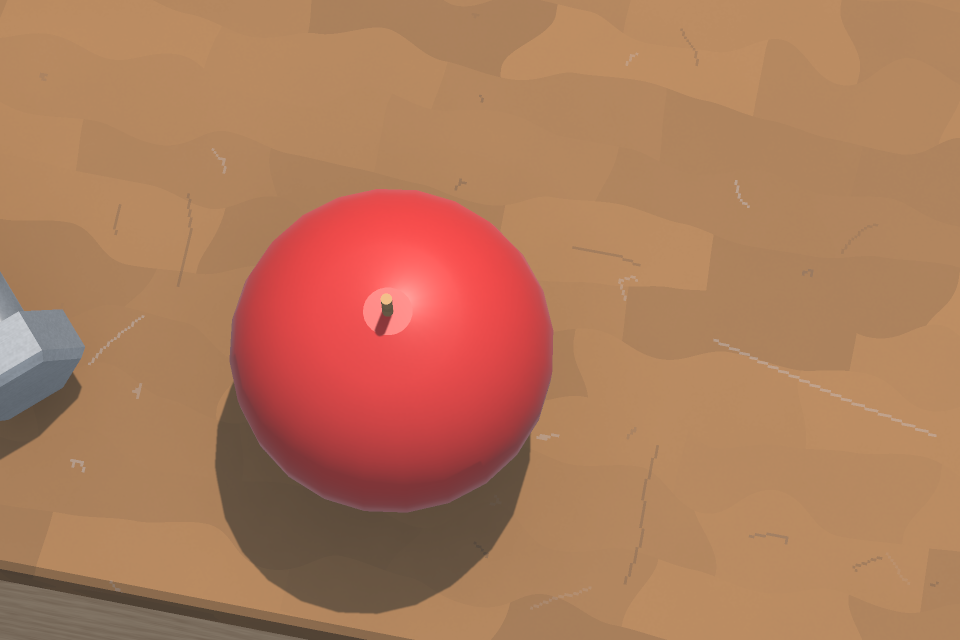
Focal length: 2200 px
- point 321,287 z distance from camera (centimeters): 49.5
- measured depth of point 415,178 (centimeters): 57.4
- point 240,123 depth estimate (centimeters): 57.7
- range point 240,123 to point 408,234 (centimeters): 9.6
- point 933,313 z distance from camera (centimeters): 56.6
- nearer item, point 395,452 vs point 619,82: point 395,452
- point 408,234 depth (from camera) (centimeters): 50.0
